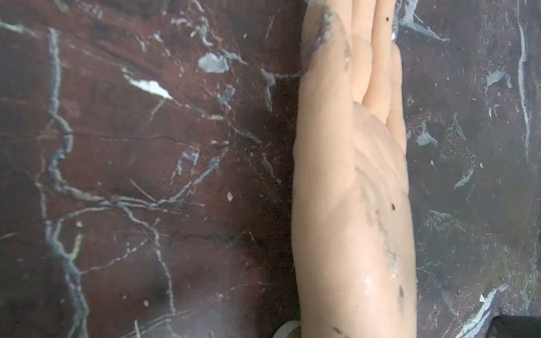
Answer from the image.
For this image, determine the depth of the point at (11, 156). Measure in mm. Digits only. 84
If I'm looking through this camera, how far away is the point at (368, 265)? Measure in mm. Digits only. 114
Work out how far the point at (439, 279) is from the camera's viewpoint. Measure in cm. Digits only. 24.3
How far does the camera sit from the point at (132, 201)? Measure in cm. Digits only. 10.5
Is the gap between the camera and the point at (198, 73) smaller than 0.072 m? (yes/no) no
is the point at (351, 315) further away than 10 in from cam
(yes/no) no
